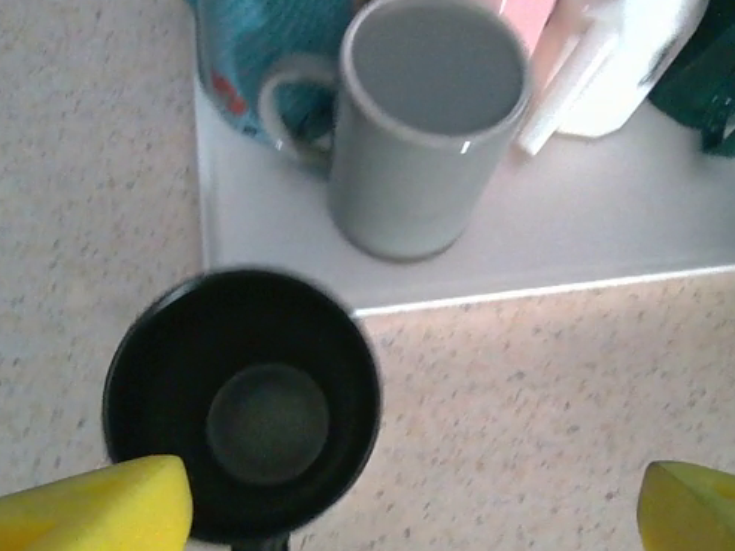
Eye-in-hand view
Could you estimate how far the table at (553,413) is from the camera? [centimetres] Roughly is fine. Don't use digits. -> Thirty centimetres.
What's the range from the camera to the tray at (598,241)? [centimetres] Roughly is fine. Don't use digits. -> Thirty-three centimetres.
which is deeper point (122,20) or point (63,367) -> Point (122,20).
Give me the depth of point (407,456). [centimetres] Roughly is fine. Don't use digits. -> Twenty-eight centimetres.
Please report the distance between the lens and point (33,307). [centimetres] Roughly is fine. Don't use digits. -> Twenty-nine centimetres.
